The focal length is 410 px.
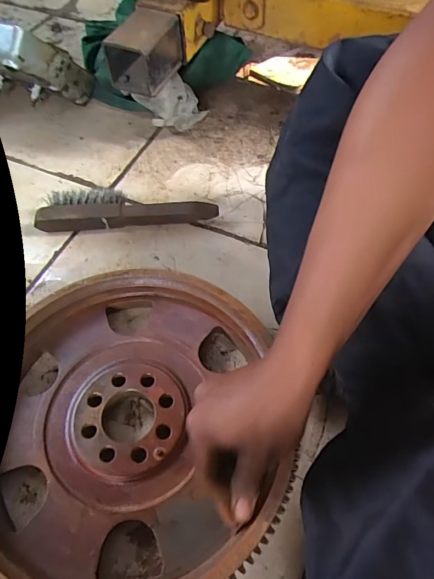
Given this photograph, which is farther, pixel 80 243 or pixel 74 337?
pixel 80 243

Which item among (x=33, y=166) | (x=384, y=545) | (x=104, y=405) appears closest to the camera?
(x=384, y=545)

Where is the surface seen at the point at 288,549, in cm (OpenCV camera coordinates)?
(6.1, 22.4, 35.2)

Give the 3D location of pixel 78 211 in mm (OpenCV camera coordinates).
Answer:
(-175, -99, 518)

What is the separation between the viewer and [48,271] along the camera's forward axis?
509mm

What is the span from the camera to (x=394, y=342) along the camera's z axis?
0.342 metres

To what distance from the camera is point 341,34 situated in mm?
565

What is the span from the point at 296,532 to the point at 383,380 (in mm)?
154

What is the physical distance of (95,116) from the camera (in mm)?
673

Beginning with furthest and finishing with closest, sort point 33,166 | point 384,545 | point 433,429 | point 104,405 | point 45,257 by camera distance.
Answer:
point 33,166, point 45,257, point 104,405, point 433,429, point 384,545

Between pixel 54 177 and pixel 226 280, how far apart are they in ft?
1.012

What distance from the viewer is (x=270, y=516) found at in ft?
1.063

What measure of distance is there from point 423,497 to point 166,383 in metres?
0.238

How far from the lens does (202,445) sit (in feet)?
1.021

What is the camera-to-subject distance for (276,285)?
41.5 cm

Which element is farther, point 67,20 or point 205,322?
point 67,20

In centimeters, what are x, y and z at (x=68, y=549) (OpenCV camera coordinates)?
(-12.2, 21.4, 33.6)

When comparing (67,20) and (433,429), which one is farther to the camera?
(67,20)

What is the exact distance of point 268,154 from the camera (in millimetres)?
626

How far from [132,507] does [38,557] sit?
0.080m

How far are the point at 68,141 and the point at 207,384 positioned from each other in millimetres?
494

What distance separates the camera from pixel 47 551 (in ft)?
1.098

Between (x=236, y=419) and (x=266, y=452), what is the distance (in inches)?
1.27
